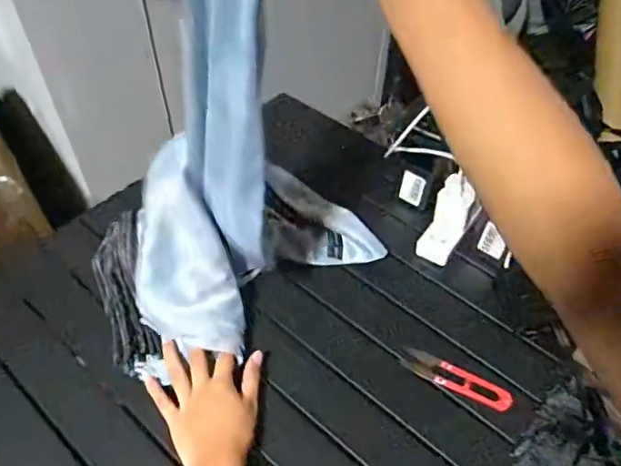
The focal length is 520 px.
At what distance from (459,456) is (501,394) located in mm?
79

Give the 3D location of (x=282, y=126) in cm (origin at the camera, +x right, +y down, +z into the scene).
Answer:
(-4.6, -17.3, 84.9)

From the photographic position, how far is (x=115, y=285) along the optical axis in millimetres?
592

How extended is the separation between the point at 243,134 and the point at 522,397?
39.5cm

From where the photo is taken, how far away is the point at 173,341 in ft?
1.825

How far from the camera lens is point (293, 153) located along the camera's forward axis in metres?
0.847

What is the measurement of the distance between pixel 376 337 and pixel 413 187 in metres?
0.221

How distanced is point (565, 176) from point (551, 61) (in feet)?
3.854

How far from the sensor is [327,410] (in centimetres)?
54.2

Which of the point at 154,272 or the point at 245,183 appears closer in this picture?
the point at 245,183

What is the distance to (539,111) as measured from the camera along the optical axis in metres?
0.284

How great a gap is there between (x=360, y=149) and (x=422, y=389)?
0.390m

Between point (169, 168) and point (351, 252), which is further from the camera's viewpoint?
point (351, 252)

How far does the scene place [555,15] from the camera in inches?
48.10

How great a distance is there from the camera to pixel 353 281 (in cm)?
64.7

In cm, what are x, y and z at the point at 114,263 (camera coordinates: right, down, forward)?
(-22.8, 3.5, 60.5)

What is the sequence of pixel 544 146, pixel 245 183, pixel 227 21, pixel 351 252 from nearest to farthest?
pixel 544 146, pixel 227 21, pixel 245 183, pixel 351 252

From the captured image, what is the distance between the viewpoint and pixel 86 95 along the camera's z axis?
2.547 ft

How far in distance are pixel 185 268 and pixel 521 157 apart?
15.06 inches

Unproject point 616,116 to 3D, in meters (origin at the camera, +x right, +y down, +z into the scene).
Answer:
(0.637, -0.243, 1.078)

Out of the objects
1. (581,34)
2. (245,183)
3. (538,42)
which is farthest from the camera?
(538,42)

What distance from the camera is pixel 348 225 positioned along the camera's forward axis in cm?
67.7

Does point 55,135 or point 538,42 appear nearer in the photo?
point 55,135
